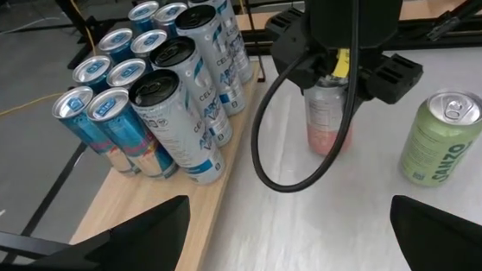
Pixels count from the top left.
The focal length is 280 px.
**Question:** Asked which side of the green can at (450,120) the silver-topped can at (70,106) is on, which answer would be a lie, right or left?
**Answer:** Right.

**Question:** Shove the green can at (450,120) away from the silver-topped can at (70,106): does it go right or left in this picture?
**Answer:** Right.

